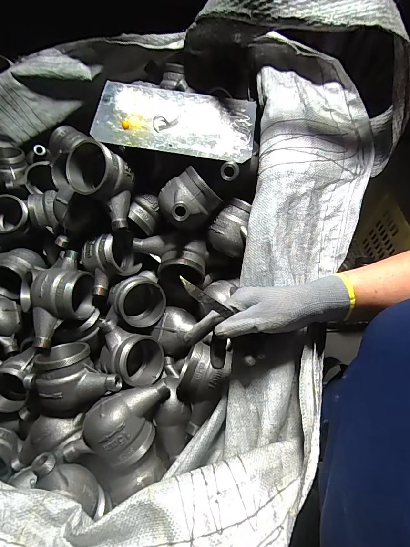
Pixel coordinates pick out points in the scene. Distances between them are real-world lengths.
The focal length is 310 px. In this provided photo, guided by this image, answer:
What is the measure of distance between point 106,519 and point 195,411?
0.719 feet

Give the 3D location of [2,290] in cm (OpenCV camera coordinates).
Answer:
(-41.0, 3.4, 62.1)

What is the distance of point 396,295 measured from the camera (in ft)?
1.102

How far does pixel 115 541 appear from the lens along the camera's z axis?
0.263 metres

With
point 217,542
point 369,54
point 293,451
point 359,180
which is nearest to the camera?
point 217,542

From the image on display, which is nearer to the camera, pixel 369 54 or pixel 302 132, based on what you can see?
pixel 369 54

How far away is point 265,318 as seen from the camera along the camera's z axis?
1.092 ft

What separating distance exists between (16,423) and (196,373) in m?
0.382

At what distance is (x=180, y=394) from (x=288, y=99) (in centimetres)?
48.1

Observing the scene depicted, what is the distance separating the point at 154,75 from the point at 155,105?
0.239 m

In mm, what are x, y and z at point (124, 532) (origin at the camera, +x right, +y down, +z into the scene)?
(-69, 221, 263)

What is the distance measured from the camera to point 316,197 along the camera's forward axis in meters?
0.445

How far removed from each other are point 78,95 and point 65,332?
0.547m

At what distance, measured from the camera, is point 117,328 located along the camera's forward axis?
1.663 ft

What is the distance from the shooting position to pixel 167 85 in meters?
0.574

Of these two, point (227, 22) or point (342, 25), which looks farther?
point (227, 22)

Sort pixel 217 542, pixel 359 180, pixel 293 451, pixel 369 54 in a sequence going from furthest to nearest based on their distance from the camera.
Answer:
1. pixel 359 180
2. pixel 369 54
3. pixel 293 451
4. pixel 217 542

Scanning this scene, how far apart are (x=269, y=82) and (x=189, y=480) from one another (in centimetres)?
55.9

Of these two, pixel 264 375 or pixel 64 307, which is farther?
pixel 64 307

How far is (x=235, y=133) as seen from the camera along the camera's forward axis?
0.481 meters

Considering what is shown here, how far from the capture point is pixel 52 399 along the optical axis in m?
0.448

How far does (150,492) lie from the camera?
0.275m

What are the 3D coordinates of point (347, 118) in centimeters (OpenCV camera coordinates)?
(22.2, -24.1, 47.8)
